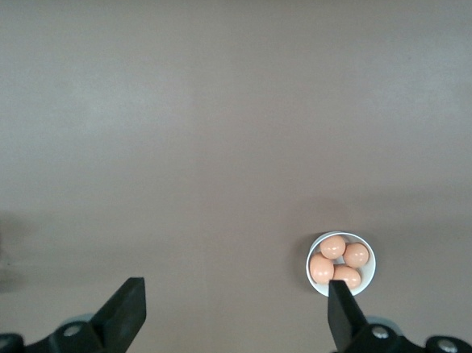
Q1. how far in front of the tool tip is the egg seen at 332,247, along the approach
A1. 0.343 metres

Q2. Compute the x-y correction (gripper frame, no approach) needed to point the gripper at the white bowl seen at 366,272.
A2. 0.198 metres to the right; 0.153 metres down

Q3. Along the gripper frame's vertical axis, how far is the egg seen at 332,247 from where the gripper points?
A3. 0.105 metres down

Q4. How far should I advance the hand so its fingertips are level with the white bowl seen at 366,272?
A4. 0.355 metres

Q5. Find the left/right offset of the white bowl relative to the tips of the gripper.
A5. 0.198 metres to the right

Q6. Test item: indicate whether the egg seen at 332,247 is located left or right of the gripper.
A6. Right

